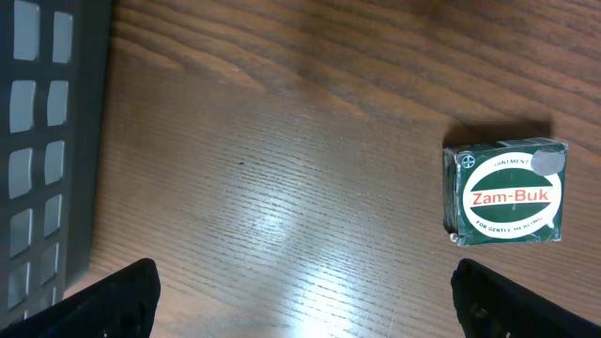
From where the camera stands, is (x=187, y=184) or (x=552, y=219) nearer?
(x=552, y=219)

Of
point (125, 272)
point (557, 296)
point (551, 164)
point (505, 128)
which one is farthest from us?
point (557, 296)

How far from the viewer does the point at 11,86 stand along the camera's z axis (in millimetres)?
148

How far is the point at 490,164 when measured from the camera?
0.182 meters

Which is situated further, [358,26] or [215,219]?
[215,219]

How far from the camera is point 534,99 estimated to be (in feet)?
0.632

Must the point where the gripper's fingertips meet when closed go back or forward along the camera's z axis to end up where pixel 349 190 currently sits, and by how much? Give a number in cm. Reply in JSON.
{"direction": "forward", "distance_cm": 12.5}

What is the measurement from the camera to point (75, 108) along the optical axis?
0.642 feet

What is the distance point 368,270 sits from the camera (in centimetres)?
23.3

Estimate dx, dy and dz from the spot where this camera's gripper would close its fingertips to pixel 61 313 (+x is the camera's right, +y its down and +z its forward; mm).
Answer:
(-50, -3, -31)

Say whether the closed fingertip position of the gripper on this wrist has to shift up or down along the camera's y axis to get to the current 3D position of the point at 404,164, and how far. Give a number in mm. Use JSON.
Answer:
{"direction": "up", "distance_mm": 38}

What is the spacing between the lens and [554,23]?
0.182m

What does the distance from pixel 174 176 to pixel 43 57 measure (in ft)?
0.344

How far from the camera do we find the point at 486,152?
0.181 m

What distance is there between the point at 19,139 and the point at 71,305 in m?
0.143

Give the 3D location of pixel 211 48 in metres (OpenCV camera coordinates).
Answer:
(-0.062, -0.084, 0.208)

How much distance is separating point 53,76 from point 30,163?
2.01 inches

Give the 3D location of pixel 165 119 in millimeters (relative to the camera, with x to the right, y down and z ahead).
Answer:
(-101, -37, 223)

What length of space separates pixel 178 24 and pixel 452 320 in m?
0.297

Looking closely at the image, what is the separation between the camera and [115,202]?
0.799 feet

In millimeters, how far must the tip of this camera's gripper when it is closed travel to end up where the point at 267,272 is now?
158

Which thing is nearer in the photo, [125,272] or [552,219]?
[125,272]

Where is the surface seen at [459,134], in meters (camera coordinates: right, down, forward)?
(0.105, -0.024, 0.203)

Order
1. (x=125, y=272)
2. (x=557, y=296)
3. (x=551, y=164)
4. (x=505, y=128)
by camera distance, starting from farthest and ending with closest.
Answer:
(x=557, y=296) → (x=505, y=128) → (x=551, y=164) → (x=125, y=272)

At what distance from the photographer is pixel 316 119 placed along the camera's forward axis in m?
0.211

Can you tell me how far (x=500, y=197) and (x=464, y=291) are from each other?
4.90 inches

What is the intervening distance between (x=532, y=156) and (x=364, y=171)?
100mm
